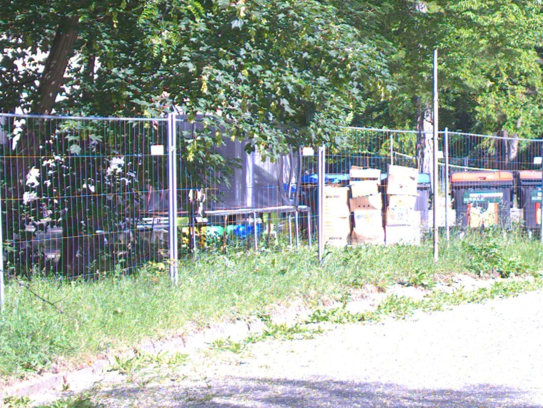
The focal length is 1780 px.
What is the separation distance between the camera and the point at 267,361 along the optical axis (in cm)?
1433

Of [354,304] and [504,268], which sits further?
[504,268]

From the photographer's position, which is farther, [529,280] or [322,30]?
[529,280]

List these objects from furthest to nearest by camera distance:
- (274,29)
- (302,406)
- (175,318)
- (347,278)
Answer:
(347,278), (274,29), (175,318), (302,406)

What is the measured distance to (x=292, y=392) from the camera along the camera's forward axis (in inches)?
481

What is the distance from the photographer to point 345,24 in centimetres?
2173

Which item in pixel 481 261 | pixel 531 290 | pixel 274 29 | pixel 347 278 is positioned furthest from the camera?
pixel 481 261

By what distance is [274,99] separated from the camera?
18.2 m

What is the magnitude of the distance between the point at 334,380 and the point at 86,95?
1032 centimetres

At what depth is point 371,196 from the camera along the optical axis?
35169 millimetres

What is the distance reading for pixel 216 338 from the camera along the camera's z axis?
53.3ft

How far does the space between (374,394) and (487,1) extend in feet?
69.1

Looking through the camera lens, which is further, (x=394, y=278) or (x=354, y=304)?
(x=394, y=278)

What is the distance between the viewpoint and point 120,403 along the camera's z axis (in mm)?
11828

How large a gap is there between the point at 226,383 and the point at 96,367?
1284 millimetres

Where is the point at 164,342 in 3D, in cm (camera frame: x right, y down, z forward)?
(-91, 117, 1514)

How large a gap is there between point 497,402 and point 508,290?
33.7 feet

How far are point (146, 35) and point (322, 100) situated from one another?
434 cm

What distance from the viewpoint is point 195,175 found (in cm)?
2105

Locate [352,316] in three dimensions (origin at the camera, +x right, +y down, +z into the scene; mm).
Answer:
(828, 1138, 18117)

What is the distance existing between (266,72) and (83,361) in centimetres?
538

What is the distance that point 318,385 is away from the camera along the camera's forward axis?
1258 cm

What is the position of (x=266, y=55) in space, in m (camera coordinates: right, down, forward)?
(-0.05, -1.51, 18.14)
